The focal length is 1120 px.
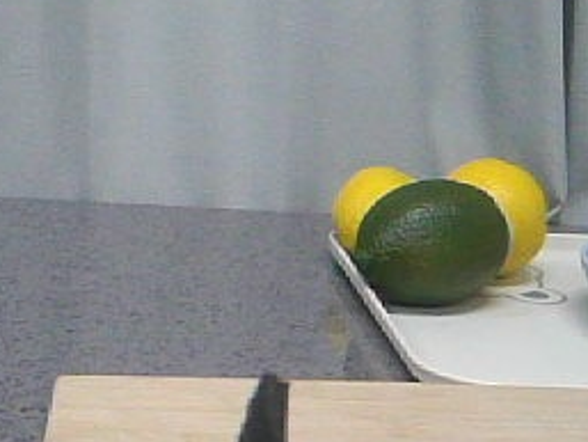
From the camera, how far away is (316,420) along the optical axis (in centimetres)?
39.8

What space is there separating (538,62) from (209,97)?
8.90 inches

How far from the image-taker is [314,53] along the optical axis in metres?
0.778

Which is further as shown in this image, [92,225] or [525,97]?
[525,97]

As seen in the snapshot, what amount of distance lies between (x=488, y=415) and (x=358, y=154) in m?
0.405

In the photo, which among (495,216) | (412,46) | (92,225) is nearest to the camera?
(495,216)

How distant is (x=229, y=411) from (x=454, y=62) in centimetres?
45.3

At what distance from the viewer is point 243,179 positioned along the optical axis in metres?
0.796

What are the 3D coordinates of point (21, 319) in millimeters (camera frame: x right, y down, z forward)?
(-131, 47, 531)

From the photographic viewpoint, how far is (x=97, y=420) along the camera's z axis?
0.383 m

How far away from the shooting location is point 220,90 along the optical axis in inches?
30.56

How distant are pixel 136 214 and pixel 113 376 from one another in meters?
0.350

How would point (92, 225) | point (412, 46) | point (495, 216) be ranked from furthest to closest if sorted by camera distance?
point (412, 46)
point (92, 225)
point (495, 216)

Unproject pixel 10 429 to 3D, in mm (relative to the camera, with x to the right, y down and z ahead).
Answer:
(-104, 76, 405)

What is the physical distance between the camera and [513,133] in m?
0.803

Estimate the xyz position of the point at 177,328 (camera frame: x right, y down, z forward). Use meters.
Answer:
(-0.056, 0.051, 0.533)

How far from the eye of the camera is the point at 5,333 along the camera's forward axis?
50.8 centimetres

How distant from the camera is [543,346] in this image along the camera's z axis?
54.1cm

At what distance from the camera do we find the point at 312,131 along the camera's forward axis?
0.793 meters

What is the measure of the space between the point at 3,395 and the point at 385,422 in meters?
0.152

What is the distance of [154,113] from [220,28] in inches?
2.87

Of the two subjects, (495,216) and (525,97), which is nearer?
(495,216)

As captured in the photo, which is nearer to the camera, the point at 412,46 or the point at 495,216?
the point at 495,216
